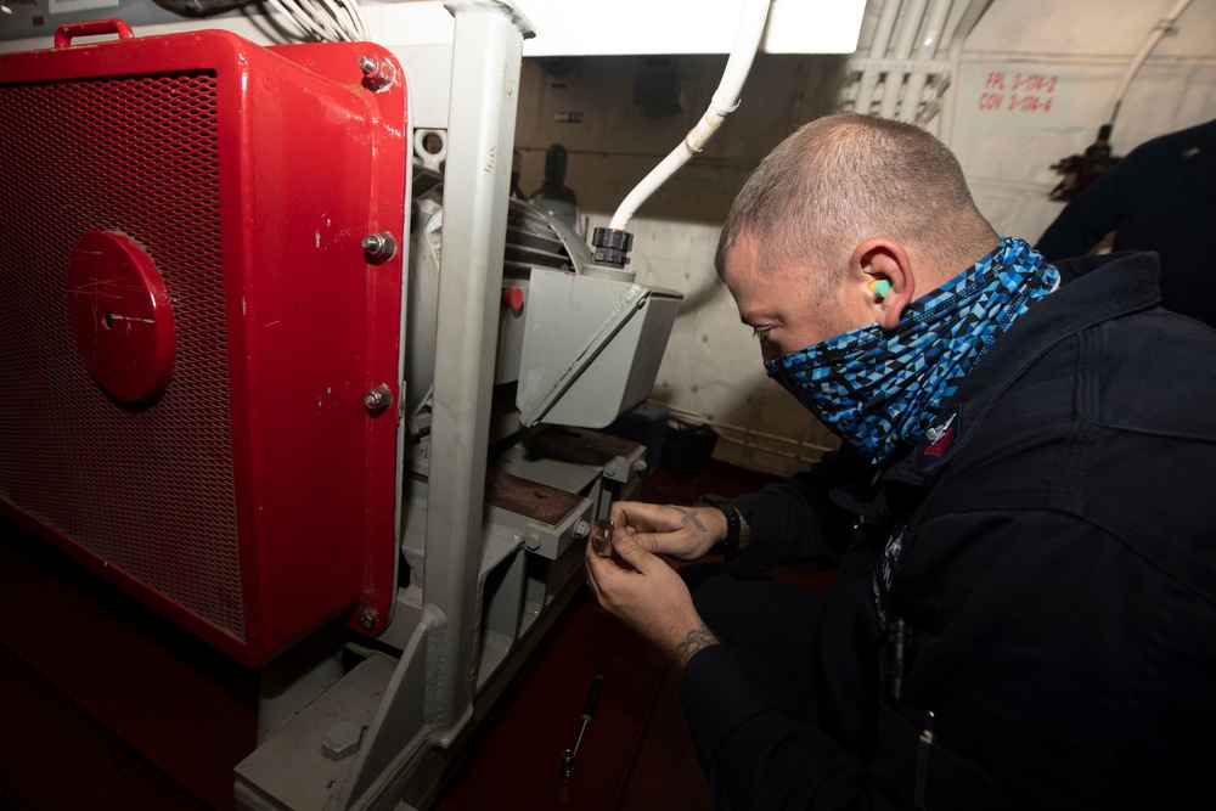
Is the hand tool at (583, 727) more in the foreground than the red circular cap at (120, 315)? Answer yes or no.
no

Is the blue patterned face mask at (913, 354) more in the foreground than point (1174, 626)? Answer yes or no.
no

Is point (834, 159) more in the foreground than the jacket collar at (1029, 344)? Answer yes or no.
no

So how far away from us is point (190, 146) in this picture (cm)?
The depth is 40.5 centimetres.

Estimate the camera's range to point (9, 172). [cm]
Depth: 50.8 centimetres.

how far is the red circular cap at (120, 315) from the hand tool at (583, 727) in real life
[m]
My estimate is 0.673 metres.

